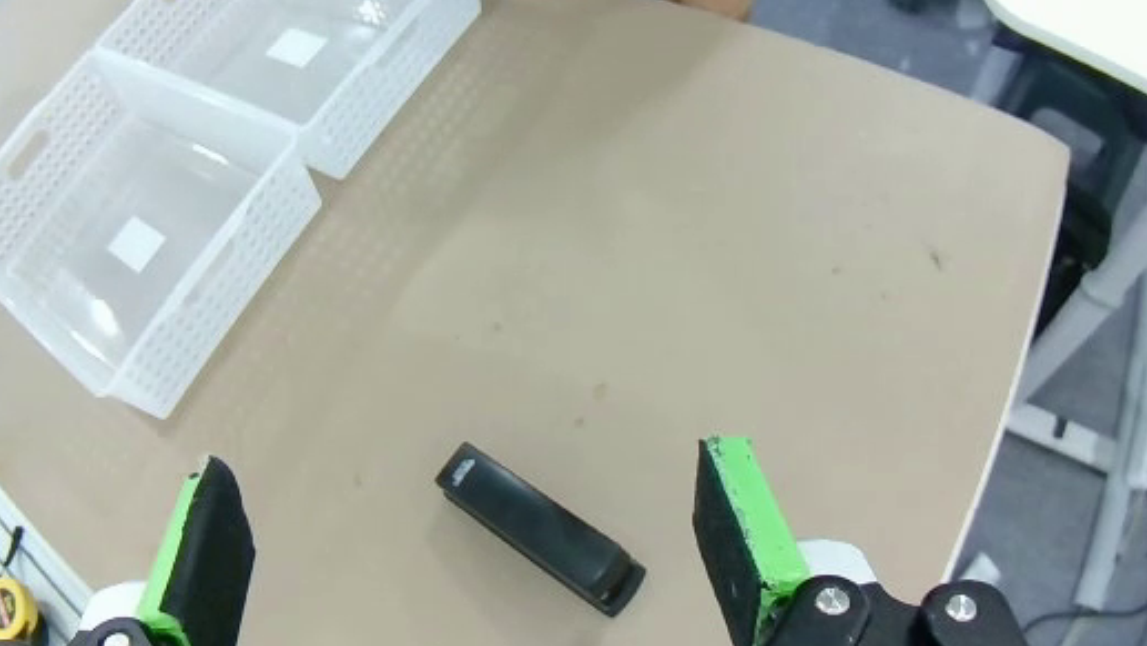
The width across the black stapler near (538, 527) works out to 1.2 inches.
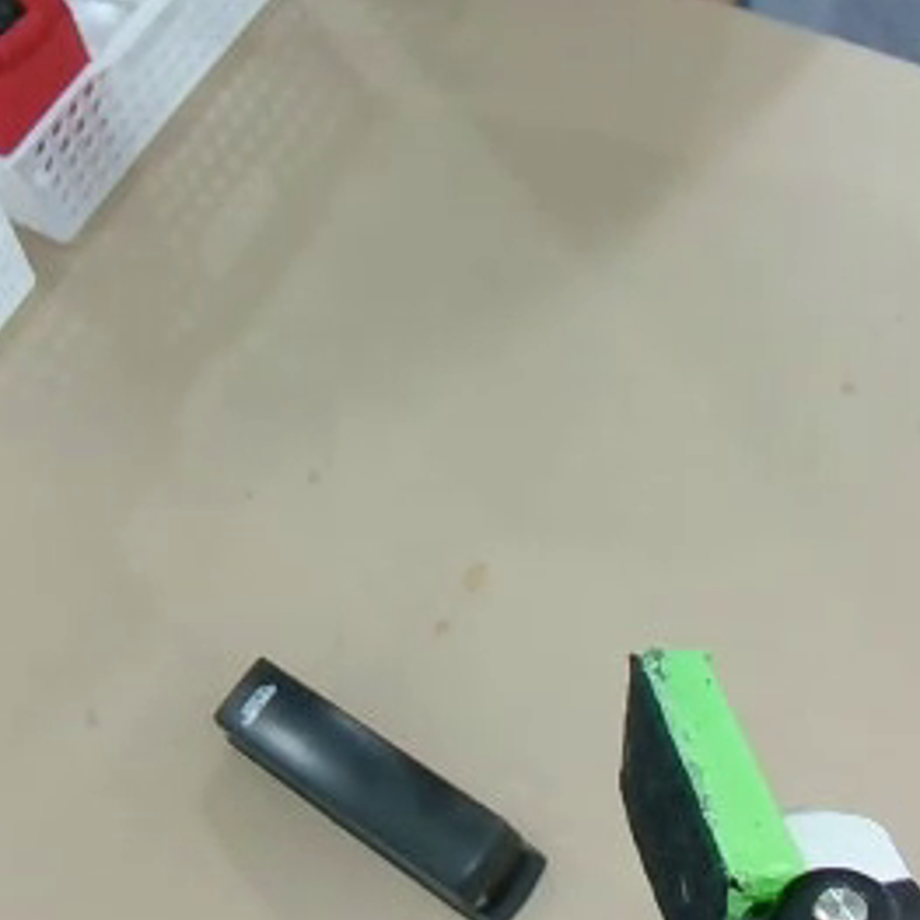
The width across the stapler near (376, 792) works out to 1.3 inches.
